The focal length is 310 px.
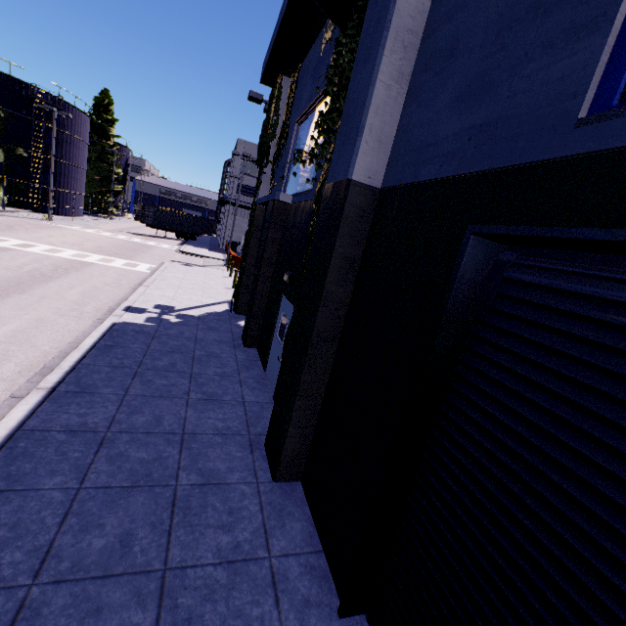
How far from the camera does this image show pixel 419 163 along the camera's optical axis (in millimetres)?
3619

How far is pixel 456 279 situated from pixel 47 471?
5920 millimetres

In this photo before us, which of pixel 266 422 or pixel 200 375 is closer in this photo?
pixel 266 422

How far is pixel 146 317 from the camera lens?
11.3m

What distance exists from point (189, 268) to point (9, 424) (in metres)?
19.1

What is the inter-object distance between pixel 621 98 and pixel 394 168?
241 centimetres

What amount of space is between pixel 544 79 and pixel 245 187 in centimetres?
4675

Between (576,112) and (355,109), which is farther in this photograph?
(355,109)

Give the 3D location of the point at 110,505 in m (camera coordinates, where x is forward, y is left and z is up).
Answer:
(4.22, 2.74, -2.59)

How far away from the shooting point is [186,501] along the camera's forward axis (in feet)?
14.9

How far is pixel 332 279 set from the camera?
4.57 meters

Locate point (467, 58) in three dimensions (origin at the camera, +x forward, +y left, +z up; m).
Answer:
(3.13, -1.54, 2.55)

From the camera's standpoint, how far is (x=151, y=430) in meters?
5.77

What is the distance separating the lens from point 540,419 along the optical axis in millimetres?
2225

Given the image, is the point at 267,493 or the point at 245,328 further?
the point at 245,328

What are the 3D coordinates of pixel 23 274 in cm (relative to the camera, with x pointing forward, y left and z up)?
(1351, 1247, 167)

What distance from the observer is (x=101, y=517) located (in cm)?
403

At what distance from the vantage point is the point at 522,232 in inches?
86.9

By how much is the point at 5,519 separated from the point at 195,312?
32.5 ft

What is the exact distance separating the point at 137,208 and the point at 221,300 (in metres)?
30.9

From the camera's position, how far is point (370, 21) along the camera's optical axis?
4367 millimetres

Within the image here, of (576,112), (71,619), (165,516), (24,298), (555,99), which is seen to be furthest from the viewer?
(24,298)

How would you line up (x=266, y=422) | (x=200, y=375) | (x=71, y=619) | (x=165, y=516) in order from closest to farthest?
1. (x=71, y=619)
2. (x=165, y=516)
3. (x=266, y=422)
4. (x=200, y=375)
